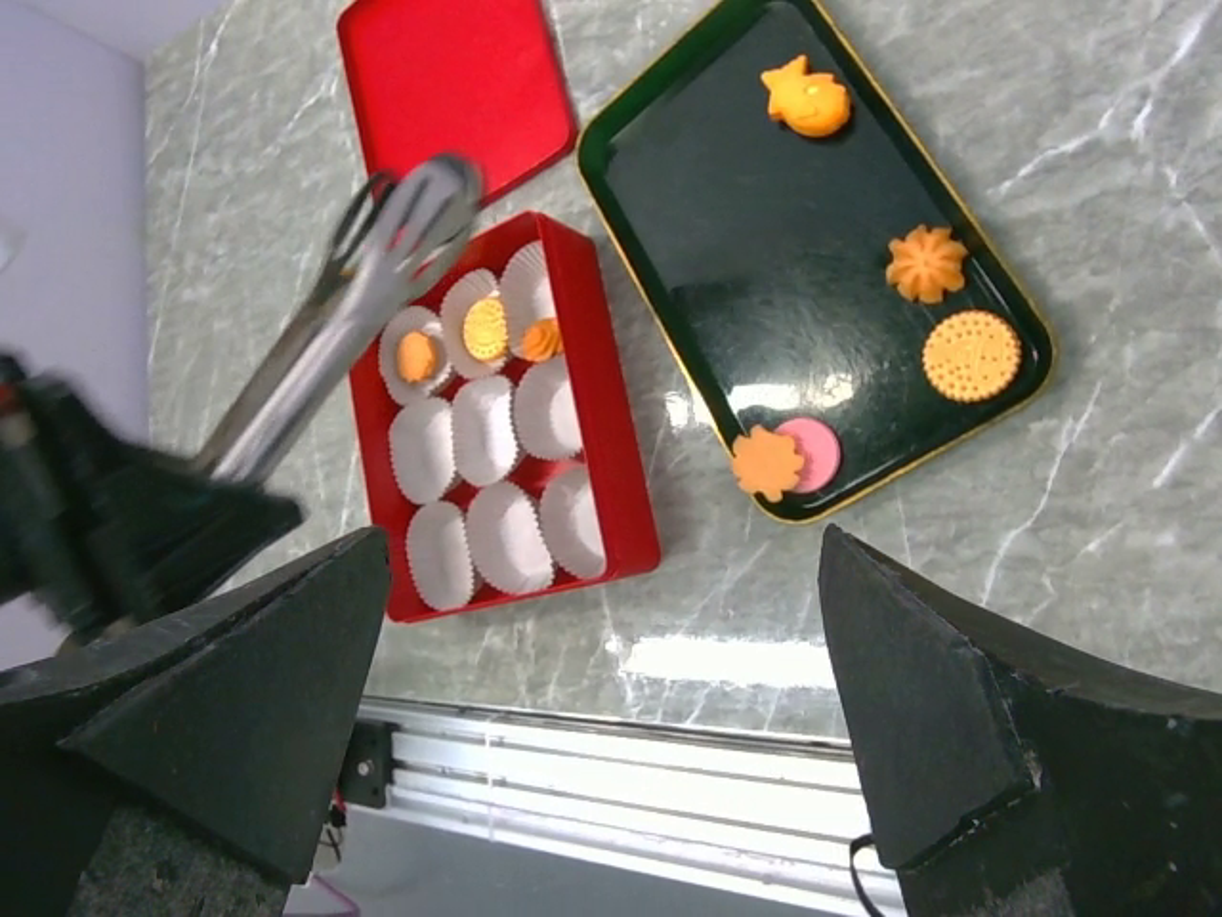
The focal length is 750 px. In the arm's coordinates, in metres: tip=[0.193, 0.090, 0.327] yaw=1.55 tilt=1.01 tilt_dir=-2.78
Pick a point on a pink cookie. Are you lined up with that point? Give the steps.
Pink cookie: at (812, 434)
Where the gripper would land if lowered straight down: (908, 503)
Offset right in the picture: about -0.052 m
Offset up in the picture: about 0.040 m
Picture right, in the arm's axes = (cos(yaw), sin(yaw)) = (cos(1.55), sin(1.55)) = (0.021, 1.000)
Picture up, in the arm's axes = (-sin(yaw), cos(yaw)) = (-1.000, 0.021)
Move = offset right * picture right + offset up * picture up = -0.052 * (0.021, 1.000) + 0.040 * (-1.000, 0.021) = (-0.041, -0.051) m
Goal = tip + move = (0.193, 0.090) + (-0.041, -0.051) = (0.152, 0.039) m
Length of the move = sqrt((-0.041)^2 + (-0.051)^2) = 0.065 m
Lined up (within 0.02 m)? 0.065 >= 0.02, so no
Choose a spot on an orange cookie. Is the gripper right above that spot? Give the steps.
Orange cookie: at (974, 348)
Where the gripper would land if lowered straight down: (908, 503)
Offset right in the picture: about 0.037 m
Offset up in the picture: about 0.084 m
Picture right, in the arm's axes = (cos(yaw), sin(yaw)) = (cos(1.55), sin(1.55)) = (0.021, 1.000)
Picture up, in the arm's axes = (-sin(yaw), cos(yaw)) = (-1.000, 0.021)
Move = offset right * picture right + offset up * picture up = 0.037 * (0.021, 1.000) + 0.084 * (-1.000, 0.021) = (-0.083, 0.039) m
Goal = tip + move = (0.193, 0.090) + (-0.083, 0.039) = (0.110, 0.129) m
Length of the move = sqrt((-0.083)^2 + 0.039^2) = 0.092 m
Lined up (within 0.02 m)? 0.092 >= 0.02, so no
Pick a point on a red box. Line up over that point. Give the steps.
Red box: at (600, 396)
Where the gripper would land if lowered straight down: (908, 503)
Offset right in the picture: about -0.183 m
Offset up in the picture: about 0.066 m
Picture right, in the arm's axes = (cos(yaw), sin(yaw)) = (cos(1.55), sin(1.55)) = (0.021, 1.000)
Picture up, in the arm's axes = (-sin(yaw), cos(yaw)) = (-1.000, 0.021)
Move = offset right * picture right + offset up * picture up = -0.183 * (0.021, 1.000) + 0.066 * (-1.000, 0.021) = (-0.070, -0.182) m
Goal = tip + move = (0.193, 0.090) + (-0.070, -0.182) = (0.123, -0.092) m
Length of the move = sqrt((-0.070)^2 + (-0.182)^2) = 0.195 m
Lined up before moving (within 0.02 m)? 0.195 >= 0.02, so no
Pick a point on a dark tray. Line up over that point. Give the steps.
Dark tray: at (753, 230)
Where the gripper would land if lowered straight down: (908, 503)
Offset right in the picture: about -0.093 m
Offset up in the picture: about 0.171 m
Picture right, in the arm's axes = (cos(yaw), sin(yaw)) = (cos(1.55), sin(1.55)) = (0.021, 1.000)
Picture up, in the arm's axes = (-sin(yaw), cos(yaw)) = (-1.000, 0.021)
Move = offset right * picture right + offset up * picture up = -0.093 * (0.021, 1.000) + 0.171 * (-1.000, 0.021) = (-0.173, -0.089) m
Goal = tip + move = (0.193, 0.090) + (-0.173, -0.089) = (0.020, 0.001) m
Length of the move = sqrt((-0.173)^2 + (-0.089)^2) = 0.195 m
Lined up before moving (within 0.02 m)? 0.195 >= 0.02, so no
